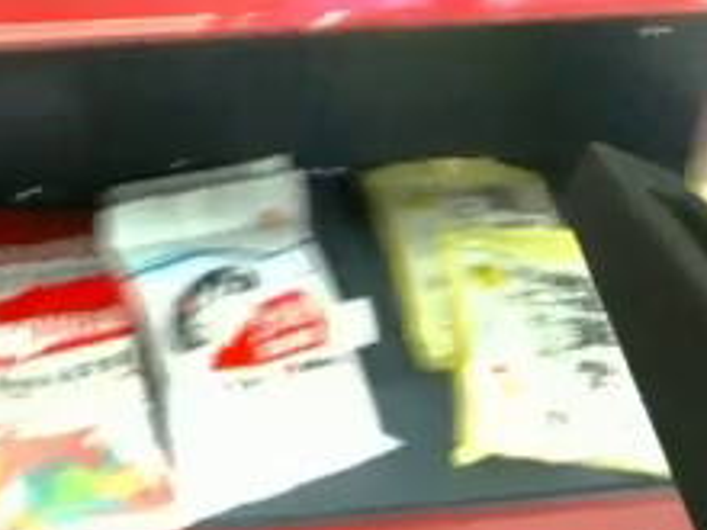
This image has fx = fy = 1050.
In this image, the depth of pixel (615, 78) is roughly eighty-six centimetres.
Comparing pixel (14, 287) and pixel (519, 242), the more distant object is pixel (519, 242).
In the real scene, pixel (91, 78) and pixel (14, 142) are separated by eight centimetres, point to point.
